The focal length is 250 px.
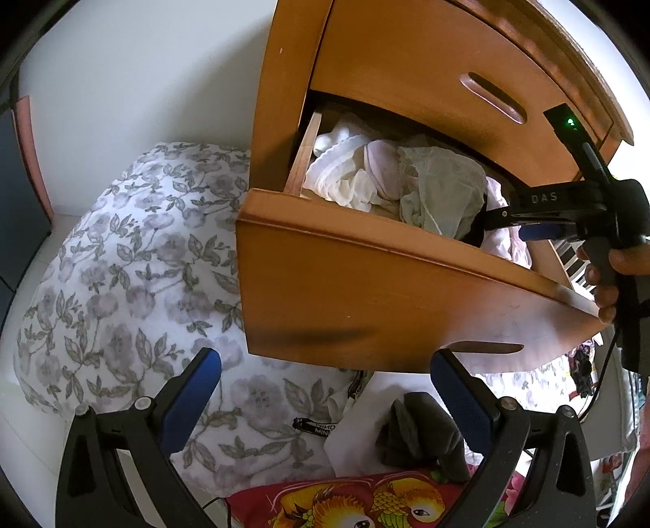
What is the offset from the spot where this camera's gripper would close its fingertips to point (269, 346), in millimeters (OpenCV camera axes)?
(-37, 12, 33)

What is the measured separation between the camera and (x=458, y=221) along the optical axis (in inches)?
7.52

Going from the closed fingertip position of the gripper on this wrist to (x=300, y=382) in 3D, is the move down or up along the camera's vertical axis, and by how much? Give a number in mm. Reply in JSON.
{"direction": "down", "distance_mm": 94}

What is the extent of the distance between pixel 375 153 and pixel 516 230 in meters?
0.192

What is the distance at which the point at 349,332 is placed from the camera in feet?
0.455

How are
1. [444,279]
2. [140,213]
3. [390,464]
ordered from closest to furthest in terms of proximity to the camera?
[444,279] < [390,464] < [140,213]

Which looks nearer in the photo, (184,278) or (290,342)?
(290,342)

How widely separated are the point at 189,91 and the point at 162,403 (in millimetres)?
688

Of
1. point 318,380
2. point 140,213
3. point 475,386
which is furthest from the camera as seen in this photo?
point 140,213

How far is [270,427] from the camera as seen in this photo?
0.247 meters

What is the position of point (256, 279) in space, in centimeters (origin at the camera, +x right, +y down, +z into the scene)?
(-2.8, 0.1, 10.2)

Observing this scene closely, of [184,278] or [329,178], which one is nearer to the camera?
[329,178]

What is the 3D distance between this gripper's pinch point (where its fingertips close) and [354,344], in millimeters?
29

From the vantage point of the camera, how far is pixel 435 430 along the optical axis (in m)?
0.201

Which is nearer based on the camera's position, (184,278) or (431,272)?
(431,272)

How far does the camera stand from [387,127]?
0.287 meters

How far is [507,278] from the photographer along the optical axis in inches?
3.79

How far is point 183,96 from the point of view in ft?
1.431

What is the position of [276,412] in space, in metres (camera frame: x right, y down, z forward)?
(-0.056, 0.159, 0.260)

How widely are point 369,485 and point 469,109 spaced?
0.373 meters

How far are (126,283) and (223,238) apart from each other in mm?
179

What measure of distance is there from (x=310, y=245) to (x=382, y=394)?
0.244 m

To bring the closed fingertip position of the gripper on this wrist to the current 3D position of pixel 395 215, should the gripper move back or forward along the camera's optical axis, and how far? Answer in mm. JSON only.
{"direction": "forward", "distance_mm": 116}

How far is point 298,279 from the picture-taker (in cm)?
10.0

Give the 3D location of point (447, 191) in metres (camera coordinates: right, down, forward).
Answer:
(0.108, -0.075, 0.192)

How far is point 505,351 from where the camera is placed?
0.169 m

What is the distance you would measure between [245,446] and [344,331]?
21.0 cm
